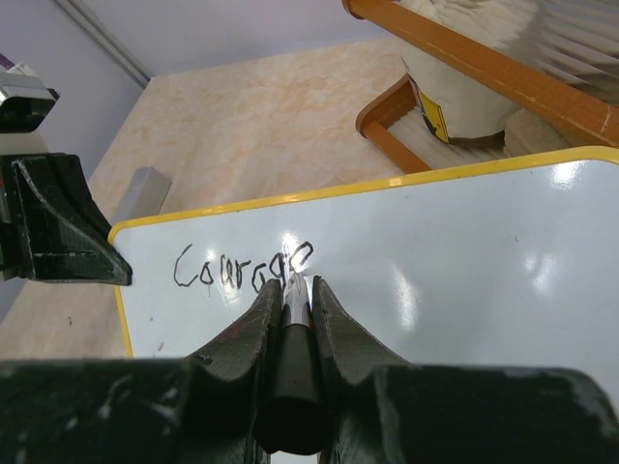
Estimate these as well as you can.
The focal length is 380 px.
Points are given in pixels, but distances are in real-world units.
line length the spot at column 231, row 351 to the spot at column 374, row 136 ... 392 millimeters
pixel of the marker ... column 290, row 377
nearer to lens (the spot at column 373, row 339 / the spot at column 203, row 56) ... the spot at column 373, row 339
